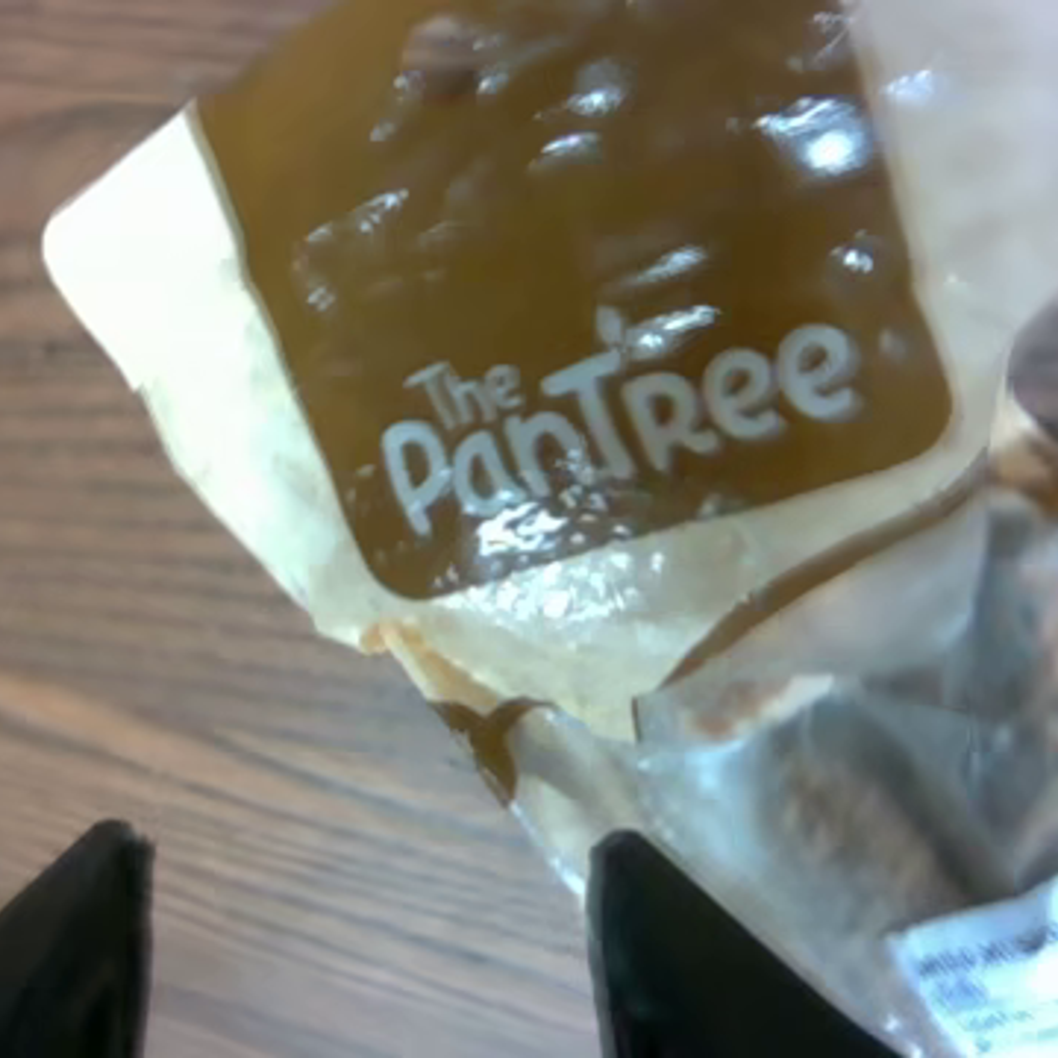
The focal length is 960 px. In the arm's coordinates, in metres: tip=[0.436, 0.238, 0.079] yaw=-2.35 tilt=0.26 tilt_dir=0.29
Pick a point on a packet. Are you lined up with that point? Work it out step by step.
Packet: at (556, 292)
Where the gripper would land: (502, 583)
Offset right in the picture ≈ 0.010 m
Offset up in the picture ≈ 0.053 m
Picture right, in the arm's axes = (cos(yaw), sin(yaw)) = (cos(-2.35), sin(-2.35)) = (-0.703, -0.711)
Picture up, in the arm's axes = (-sin(yaw), cos(yaw)) = (0.711, -0.703)
Move = offset right * picture right + offset up * picture up = 0.010 * (-0.703, -0.711) + 0.053 * (0.711, -0.703) = (0.031, -0.044) m
Goal = tip + move = (0.436, 0.238) + (0.031, -0.044) = (0.467, 0.194) m
Length of the move = sqrt(0.031^2 + (-0.044)^2) = 0.054 m
Lined up (within 0.02 m)? 0.054 >= 0.02, so no
